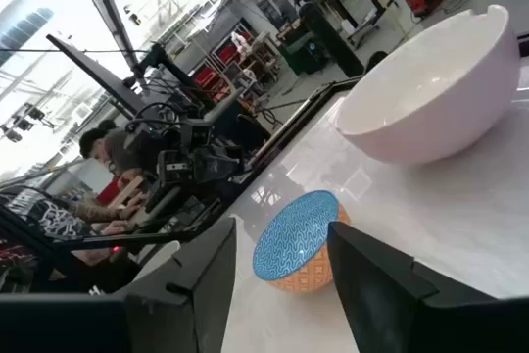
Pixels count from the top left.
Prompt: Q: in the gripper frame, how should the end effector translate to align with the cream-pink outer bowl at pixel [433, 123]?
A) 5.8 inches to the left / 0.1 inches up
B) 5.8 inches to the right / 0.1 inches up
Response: B

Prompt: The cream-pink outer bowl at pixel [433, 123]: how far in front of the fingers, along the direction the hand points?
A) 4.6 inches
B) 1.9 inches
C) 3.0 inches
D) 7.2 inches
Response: D

